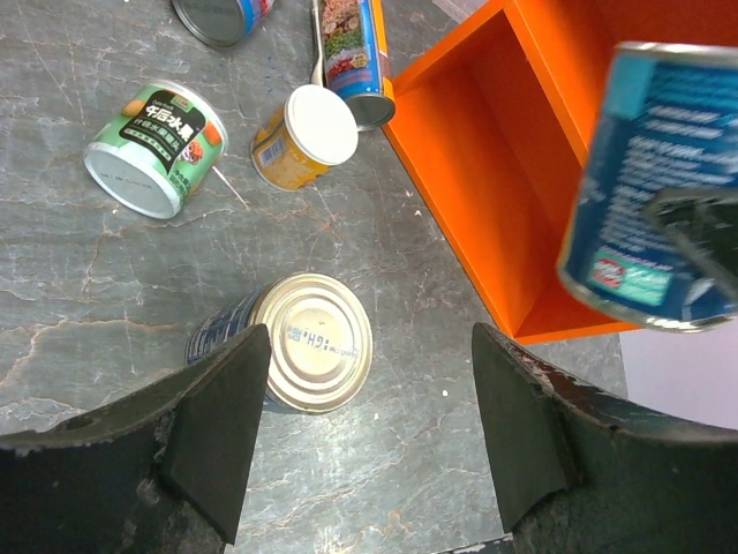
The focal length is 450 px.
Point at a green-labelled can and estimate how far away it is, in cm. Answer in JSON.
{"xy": [155, 148], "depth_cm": 27.5}
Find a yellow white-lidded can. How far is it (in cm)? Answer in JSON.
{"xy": [306, 136], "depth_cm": 34.6}
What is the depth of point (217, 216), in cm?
36.1
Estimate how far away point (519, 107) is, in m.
0.637
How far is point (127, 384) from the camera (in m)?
0.293
